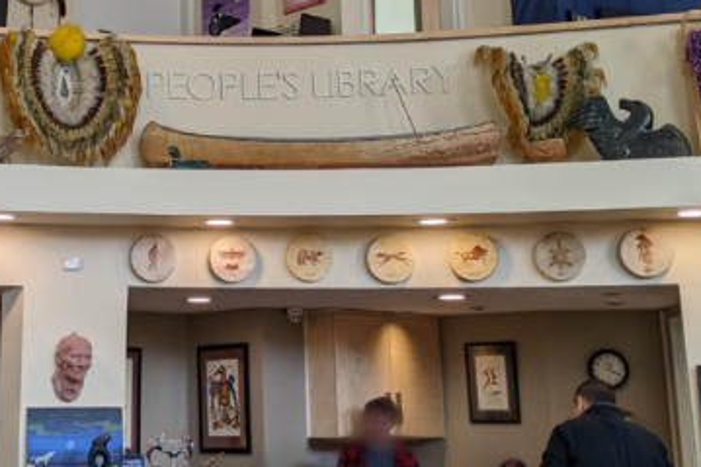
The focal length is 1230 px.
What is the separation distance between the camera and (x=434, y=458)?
9.90m

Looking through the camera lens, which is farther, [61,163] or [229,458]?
[229,458]

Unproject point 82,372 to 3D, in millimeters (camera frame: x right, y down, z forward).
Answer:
(-1476, 765, 6698)

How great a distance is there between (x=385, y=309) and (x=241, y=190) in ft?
9.06

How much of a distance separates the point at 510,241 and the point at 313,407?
2.43 m

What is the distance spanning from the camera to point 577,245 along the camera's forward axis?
7.08 meters

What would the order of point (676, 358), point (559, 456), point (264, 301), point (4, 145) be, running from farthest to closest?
point (676, 358)
point (264, 301)
point (4, 145)
point (559, 456)

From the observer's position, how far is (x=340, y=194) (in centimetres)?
666

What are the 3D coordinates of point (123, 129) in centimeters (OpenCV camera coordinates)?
(-128, -59, 685)

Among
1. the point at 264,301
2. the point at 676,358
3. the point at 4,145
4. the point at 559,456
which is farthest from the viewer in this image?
the point at 676,358

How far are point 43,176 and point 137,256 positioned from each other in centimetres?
79

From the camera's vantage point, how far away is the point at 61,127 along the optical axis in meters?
6.71

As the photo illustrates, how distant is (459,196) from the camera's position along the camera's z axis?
21.8ft

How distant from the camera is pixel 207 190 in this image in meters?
6.58

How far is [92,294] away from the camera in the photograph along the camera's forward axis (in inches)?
269

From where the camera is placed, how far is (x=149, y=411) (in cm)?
909

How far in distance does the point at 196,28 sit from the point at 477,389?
13.9 feet

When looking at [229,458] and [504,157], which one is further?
[229,458]

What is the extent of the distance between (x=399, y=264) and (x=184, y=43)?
6.00 ft

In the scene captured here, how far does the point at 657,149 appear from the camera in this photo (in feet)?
22.3

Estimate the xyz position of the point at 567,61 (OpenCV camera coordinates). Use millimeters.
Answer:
(1238, -989, 7122)

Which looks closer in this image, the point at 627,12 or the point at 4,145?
the point at 4,145

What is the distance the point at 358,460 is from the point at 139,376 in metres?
1.90
